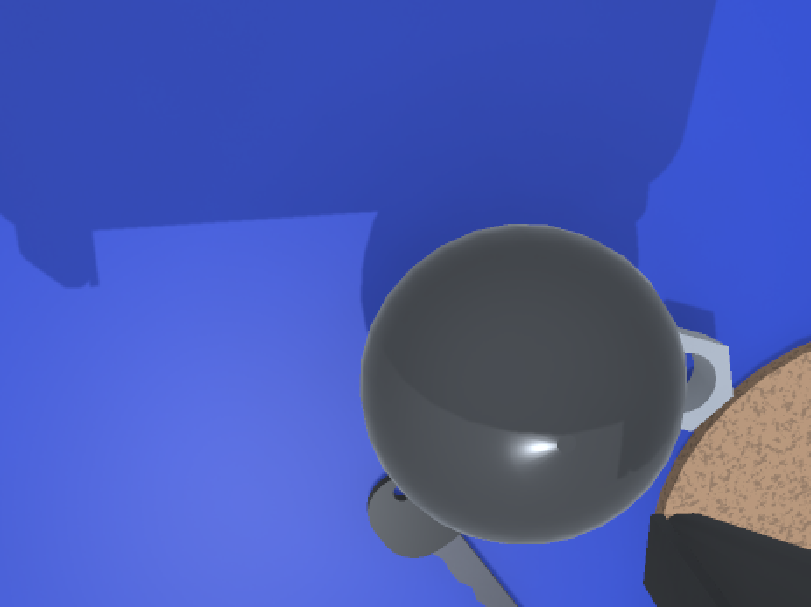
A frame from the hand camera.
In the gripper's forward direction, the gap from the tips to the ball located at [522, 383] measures 16 millimeters.
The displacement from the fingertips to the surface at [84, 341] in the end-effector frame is 50 millimeters to the left, 11 millimeters up and 65 millimeters forward.
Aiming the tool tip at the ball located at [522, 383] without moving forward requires 30 millimeters to the right and 19 millimeters up.
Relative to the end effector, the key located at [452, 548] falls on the right.
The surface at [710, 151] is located 118 millimeters from the end effector's fingertips.
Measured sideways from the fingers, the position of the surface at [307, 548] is 5 millimeters to the left.
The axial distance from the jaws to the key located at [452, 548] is 66 millimeters.
